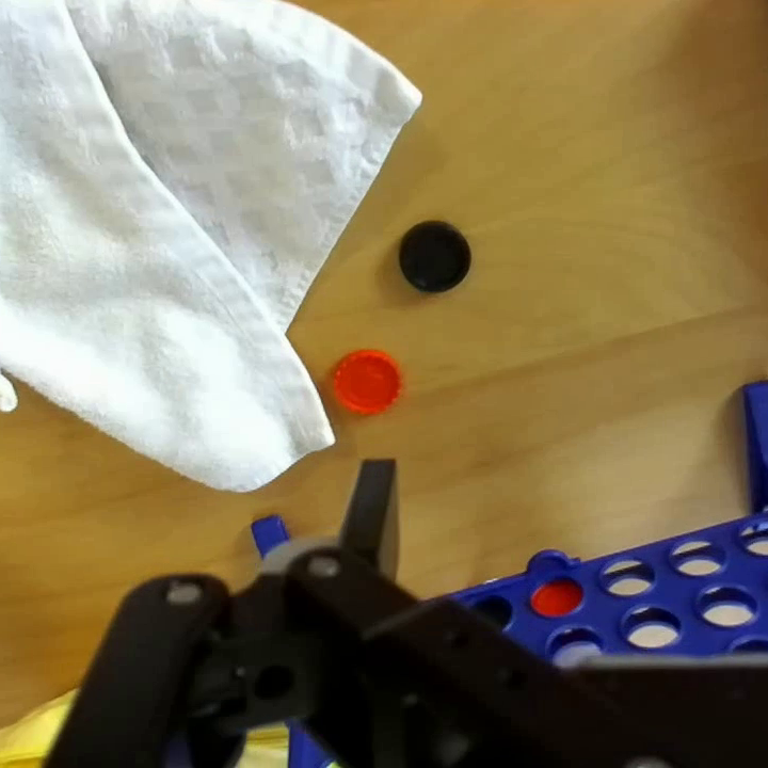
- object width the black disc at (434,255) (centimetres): 3.2
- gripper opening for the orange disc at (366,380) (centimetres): 3.3
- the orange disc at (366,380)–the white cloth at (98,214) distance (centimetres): 13.2
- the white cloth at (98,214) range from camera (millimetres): 300
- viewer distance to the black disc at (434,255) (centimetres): 34.2
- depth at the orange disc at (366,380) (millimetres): 369
